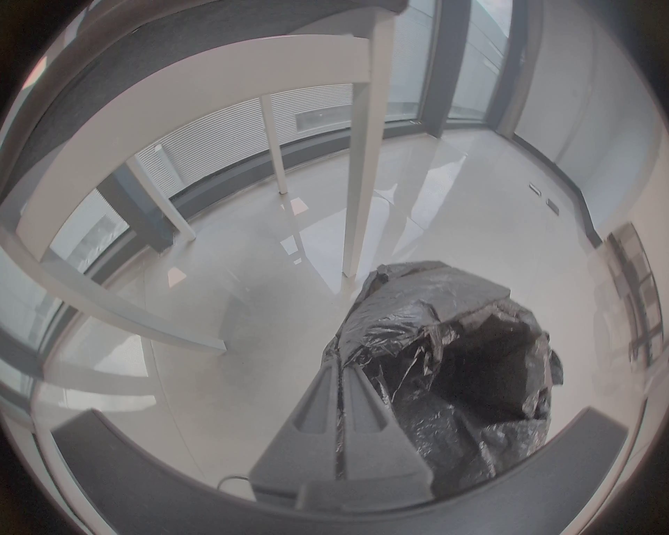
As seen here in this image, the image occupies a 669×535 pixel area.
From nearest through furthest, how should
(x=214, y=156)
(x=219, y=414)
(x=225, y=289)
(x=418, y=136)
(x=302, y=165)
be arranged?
(x=219, y=414) → (x=225, y=289) → (x=214, y=156) → (x=302, y=165) → (x=418, y=136)

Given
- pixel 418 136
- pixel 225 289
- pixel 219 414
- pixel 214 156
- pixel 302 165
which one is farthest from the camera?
pixel 418 136

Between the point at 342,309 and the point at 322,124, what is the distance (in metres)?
0.742

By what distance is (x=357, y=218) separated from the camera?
25.4 cm

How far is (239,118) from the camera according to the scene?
0.453m

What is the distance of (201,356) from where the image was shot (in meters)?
0.315

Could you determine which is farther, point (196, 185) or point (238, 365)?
point (196, 185)

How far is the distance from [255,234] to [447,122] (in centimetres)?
146.9

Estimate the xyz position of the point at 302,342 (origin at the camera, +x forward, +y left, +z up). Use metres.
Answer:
(0.345, 0.065, -0.148)

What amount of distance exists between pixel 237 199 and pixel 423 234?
24.05 inches

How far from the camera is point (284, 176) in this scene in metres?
0.519

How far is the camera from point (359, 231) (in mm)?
283

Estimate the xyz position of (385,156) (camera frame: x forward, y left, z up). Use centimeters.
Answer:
(69.6, -22.4, 48.9)

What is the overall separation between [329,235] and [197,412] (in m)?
0.522

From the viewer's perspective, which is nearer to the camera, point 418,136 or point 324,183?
point 324,183

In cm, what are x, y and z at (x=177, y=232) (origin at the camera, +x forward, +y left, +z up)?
(49.1, 53.8, 12.6)

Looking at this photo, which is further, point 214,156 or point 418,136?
point 418,136

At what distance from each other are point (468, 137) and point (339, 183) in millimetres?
1297

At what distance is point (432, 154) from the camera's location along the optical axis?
0.745 meters

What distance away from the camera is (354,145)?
0.172 m

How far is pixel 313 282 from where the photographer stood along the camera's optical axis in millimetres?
409

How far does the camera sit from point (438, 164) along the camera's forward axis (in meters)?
0.694

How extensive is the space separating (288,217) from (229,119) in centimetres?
41.5
